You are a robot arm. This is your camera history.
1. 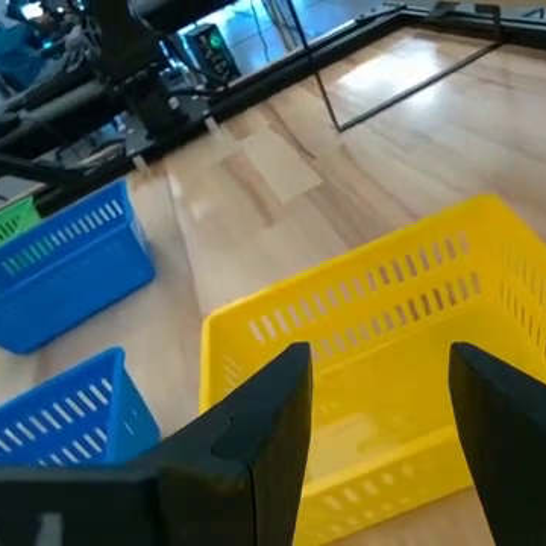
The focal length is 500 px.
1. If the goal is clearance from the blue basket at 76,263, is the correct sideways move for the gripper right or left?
right
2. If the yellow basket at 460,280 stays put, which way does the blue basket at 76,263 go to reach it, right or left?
right
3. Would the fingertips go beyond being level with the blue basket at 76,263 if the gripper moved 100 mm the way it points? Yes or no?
no
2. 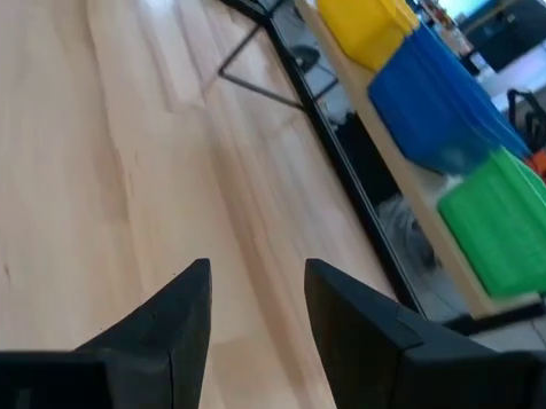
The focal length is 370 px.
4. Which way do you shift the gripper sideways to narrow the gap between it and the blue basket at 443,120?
right
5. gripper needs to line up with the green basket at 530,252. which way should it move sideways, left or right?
right
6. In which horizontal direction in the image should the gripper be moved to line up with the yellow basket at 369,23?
right
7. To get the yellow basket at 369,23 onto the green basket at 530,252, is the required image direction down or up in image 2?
down
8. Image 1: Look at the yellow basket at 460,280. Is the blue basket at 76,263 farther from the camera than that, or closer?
farther
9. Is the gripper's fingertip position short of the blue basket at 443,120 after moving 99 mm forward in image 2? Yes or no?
yes
